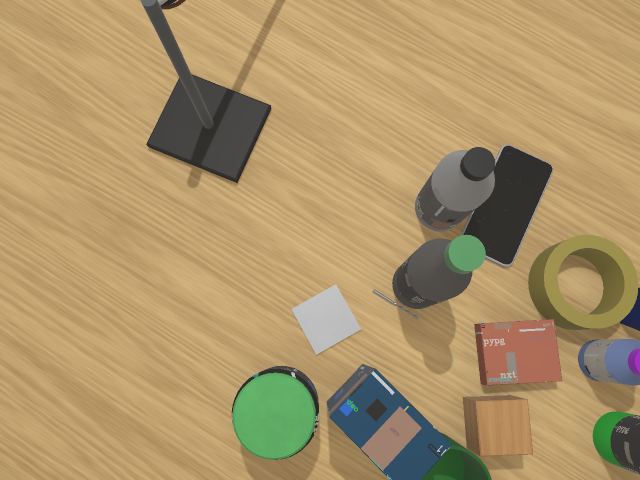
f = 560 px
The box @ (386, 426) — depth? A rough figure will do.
20 inches, roughly.
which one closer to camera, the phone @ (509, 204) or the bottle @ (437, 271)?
It's the bottle.
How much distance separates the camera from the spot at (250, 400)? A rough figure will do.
I'd estimate 21 inches.
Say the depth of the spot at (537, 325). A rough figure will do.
Around 25 inches.
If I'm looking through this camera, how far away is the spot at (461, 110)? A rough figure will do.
29 inches, roughly.
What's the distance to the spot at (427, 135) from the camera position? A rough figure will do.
28 inches, roughly.
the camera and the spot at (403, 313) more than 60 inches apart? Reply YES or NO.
NO
